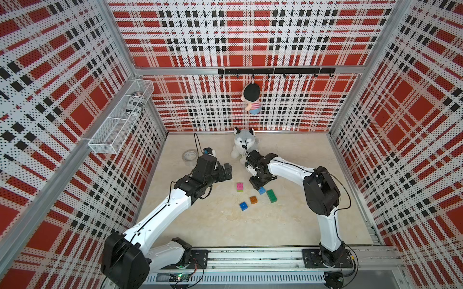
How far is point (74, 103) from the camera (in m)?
0.604
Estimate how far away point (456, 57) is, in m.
0.552
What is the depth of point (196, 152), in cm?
109.5
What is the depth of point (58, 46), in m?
0.555
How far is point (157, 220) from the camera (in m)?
0.454
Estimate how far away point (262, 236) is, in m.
0.825
